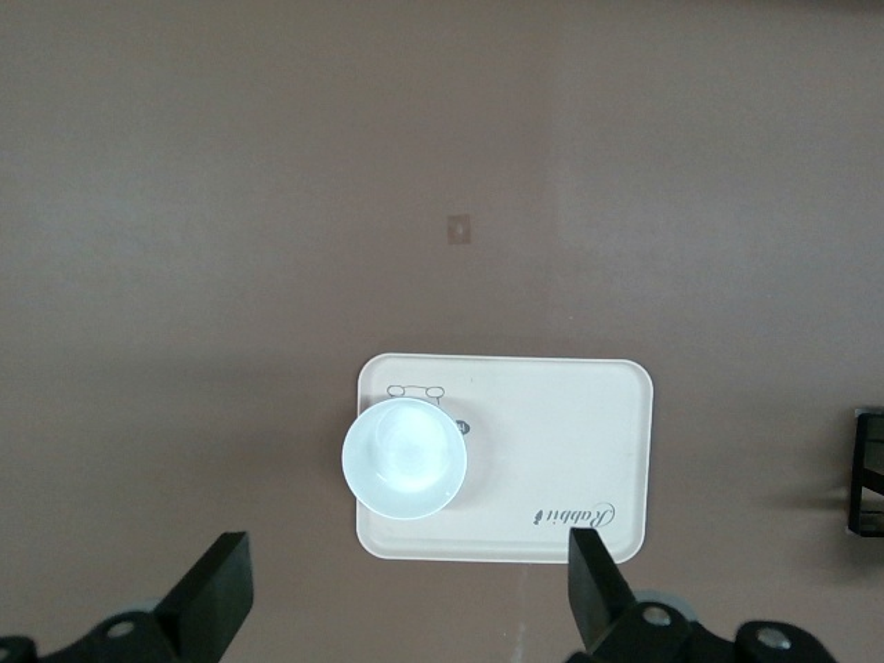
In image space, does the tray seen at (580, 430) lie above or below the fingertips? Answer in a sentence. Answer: The tray seen at (580, 430) appears above the fingertips in the shot.
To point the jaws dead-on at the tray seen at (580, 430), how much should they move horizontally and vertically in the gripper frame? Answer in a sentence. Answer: Aligning the claw with the tray seen at (580, 430) in the gripper's frame takes 151 millimetres to the right and 70 millimetres down.
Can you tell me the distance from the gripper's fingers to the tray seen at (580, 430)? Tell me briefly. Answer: 428 millimetres, roughly.
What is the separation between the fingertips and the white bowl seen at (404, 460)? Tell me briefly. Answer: Approximately 394 millimetres.
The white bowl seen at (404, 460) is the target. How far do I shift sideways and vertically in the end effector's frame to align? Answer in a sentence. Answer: It's 34 millimetres to the left and 98 millimetres down.
